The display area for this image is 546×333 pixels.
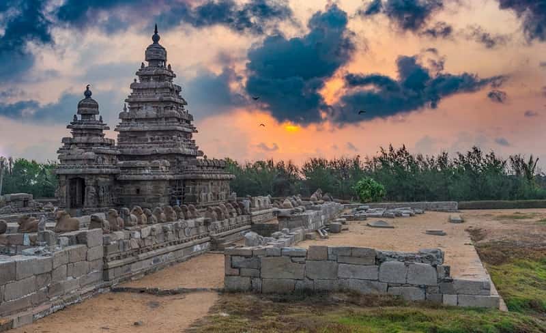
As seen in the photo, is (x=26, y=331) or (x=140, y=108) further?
(x=140, y=108)

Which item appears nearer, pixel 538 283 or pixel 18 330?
pixel 18 330

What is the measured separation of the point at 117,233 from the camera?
1346 cm

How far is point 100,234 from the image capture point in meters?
12.6

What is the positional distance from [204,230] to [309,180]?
83.1 feet

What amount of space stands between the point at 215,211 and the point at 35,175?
1135 inches

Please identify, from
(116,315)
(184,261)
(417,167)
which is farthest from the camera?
(417,167)

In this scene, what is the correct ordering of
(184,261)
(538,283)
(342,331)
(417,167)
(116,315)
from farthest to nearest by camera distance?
(417,167) > (184,261) > (538,283) > (116,315) > (342,331)

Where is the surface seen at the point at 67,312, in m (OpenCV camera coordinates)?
(-3.93, 2.79, 10.51)

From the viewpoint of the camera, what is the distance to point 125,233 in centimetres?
1366

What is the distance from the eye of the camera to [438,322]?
357 inches

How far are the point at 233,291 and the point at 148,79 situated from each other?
18.9 metres

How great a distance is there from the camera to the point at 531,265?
49.2 feet

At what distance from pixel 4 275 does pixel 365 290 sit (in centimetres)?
658

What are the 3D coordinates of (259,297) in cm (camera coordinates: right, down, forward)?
(-27, 265, 1116)

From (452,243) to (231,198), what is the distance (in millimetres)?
16111

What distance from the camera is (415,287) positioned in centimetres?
1044

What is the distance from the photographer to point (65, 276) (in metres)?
11.0

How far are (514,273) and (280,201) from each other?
16.8 metres

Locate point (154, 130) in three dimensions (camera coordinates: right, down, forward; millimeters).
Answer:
(-5853, -1771, 27172)

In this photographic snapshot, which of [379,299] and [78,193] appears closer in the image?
[379,299]

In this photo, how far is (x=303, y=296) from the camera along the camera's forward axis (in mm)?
11008

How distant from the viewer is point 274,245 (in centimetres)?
1196
